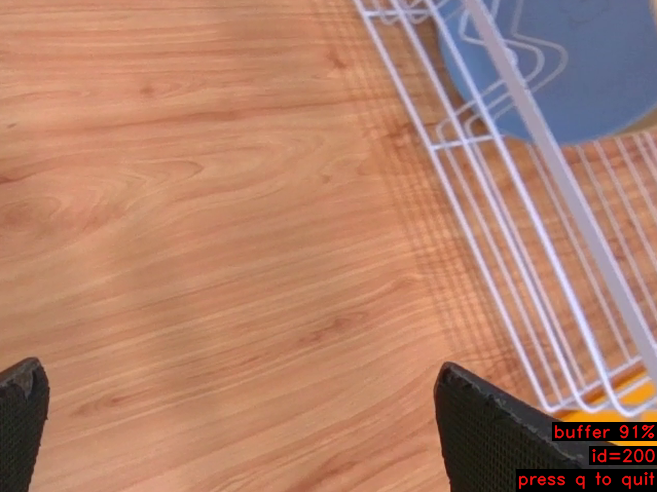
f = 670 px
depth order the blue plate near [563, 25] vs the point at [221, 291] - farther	the blue plate near [563, 25]
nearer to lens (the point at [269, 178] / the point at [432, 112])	the point at [269, 178]
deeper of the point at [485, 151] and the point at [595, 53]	the point at [485, 151]
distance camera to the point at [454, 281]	0.473 meters
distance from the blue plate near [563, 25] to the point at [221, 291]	0.298 meters
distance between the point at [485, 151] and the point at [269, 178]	0.202 meters
